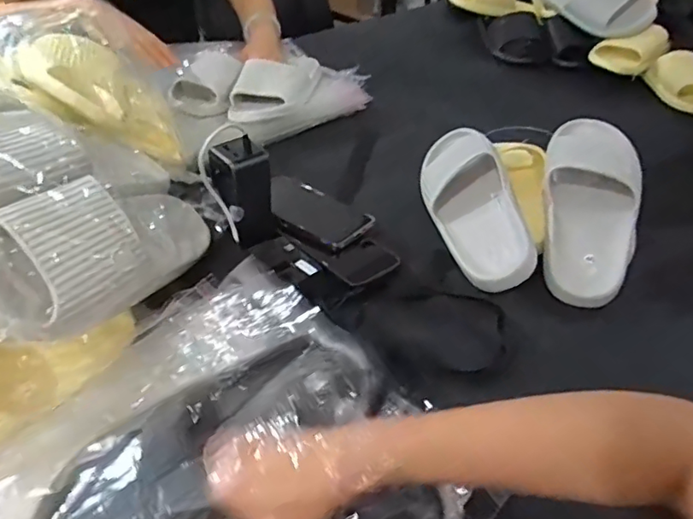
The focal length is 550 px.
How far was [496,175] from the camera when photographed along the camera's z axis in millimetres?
682

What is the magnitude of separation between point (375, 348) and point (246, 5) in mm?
904

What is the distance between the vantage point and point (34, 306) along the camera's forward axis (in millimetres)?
416

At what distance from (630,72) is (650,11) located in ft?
0.400

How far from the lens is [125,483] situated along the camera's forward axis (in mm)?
295

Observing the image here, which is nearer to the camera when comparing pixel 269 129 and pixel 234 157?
pixel 234 157

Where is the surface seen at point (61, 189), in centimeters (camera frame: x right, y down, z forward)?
(-22.8, -5.6, 43.0)

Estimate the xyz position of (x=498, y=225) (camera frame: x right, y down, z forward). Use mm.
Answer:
(178, -40, 656)

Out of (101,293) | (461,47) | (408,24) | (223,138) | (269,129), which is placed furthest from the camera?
(408,24)

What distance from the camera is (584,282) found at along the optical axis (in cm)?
62.9

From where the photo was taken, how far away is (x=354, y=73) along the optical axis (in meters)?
0.968

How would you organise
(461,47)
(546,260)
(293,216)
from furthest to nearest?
(461,47) → (293,216) → (546,260)

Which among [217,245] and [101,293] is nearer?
[101,293]

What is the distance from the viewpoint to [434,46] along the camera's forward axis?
1.521 meters

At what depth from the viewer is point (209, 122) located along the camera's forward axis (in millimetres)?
878

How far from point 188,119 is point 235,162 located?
350 millimetres

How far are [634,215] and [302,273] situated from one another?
0.400 m

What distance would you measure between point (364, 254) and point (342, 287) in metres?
0.062

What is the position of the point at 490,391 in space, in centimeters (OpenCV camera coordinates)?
(13.4, 12.3, 52.0)

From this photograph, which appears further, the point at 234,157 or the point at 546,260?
the point at 546,260

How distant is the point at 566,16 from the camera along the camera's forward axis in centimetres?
120.3

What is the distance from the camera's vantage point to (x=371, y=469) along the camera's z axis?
0.307m
